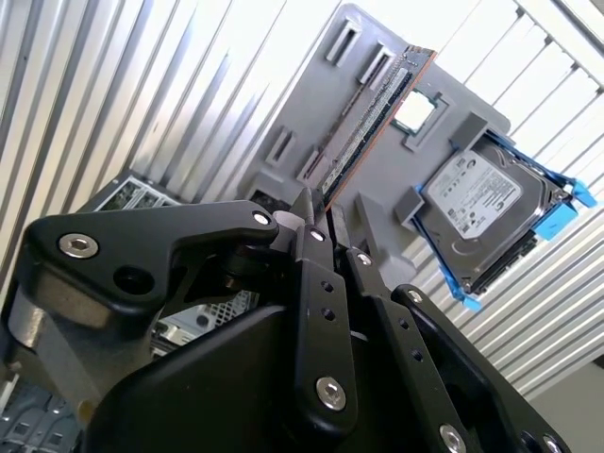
Width-wise, the hard drive at pixel [487, 197] comes in at 10.2 centimetres.
From where the picture was taken, the hard drive at pixel [487, 197] is about 31.0 centimetres away.
